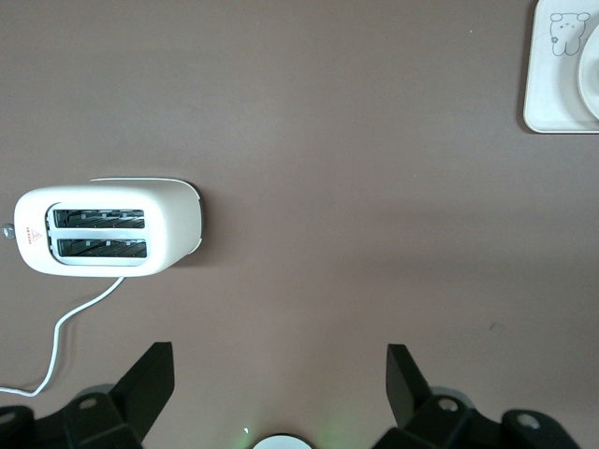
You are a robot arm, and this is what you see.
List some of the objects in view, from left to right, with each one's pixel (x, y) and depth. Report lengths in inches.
white toaster: [110, 226], 20.4 in
white tray: [554, 103], 23.2 in

